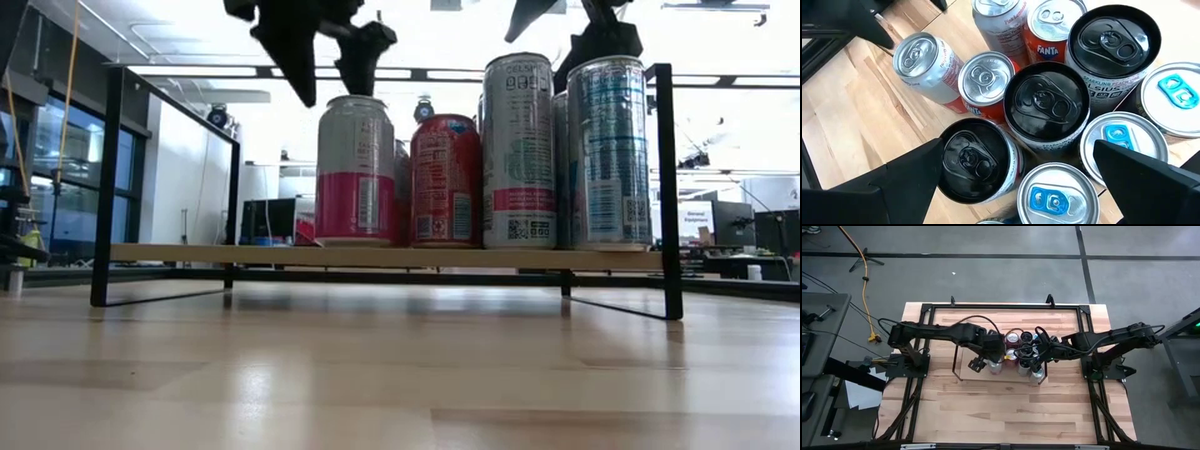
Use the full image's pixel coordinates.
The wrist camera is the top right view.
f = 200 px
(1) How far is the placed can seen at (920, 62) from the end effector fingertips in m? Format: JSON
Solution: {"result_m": 0.157}
